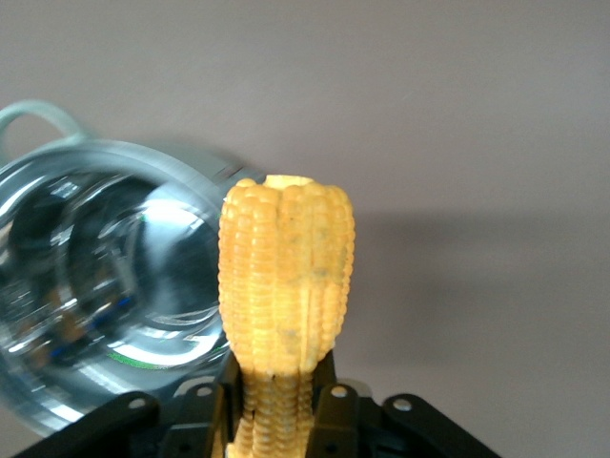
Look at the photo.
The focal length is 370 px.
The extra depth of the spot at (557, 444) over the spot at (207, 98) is 57 mm.
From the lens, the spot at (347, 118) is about 352 mm away.
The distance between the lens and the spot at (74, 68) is 353 mm.
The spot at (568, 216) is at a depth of 361 mm.
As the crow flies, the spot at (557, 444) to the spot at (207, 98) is 528 mm.
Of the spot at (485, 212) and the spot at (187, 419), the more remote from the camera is the spot at (485, 212).
